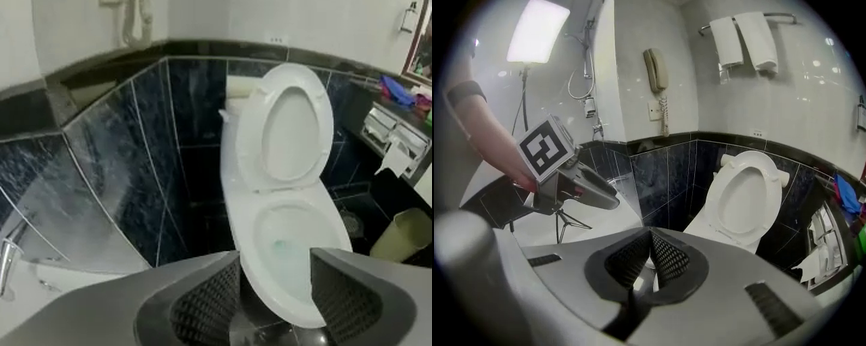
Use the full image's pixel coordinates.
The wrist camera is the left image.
Question: depth from camera for the bowl seen at (282,247)
Report lengths in meters. Number only.
Answer: 0.733

Question: Range to the surface at (380,162) (meters)? Number only.
Answer: 0.977

Question: What's the spatial distance between the bowl seen at (282,247) and the surface at (380,162) (meters)? Number only.
Answer: 1.037

